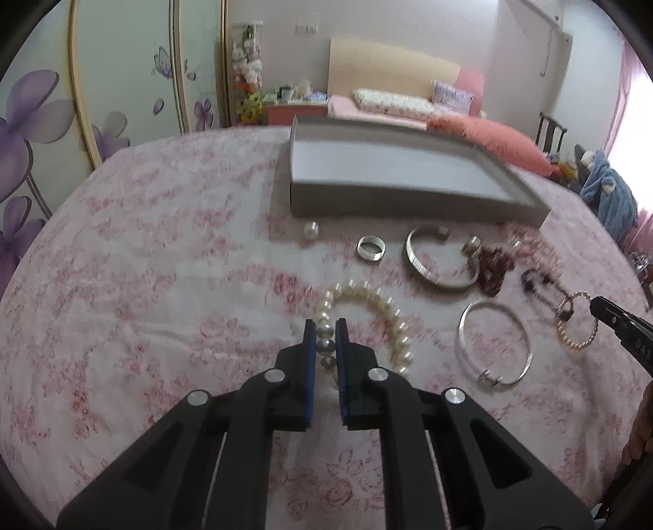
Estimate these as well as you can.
Query: Give me the depth of the pearls at 369,300.
Result: 15.8 cm
Query: Measure how far point 323,87 and the pearls at 369,300 are from each other.
Result: 223.2 cm
Query: From where this photo was taken, how far away is point 323,87?
Result: 175.7 cm
Query: What depth would a depth sensor at the camera report for point 156,184?
Result: 24.4 cm
Query: What's the z-distance of point 147,106 from the camera?
Result: 77.2 cm
Query: From where this photo was taken, how far away is point 207,77?
Result: 126.2 cm
Query: What's the difference between how far point 411,70 is and how far point 483,229 is from the camera?
Result: 133.9 cm
Query: What's the z-distance of point 408,173 from the camera?
Result: 28.7 cm
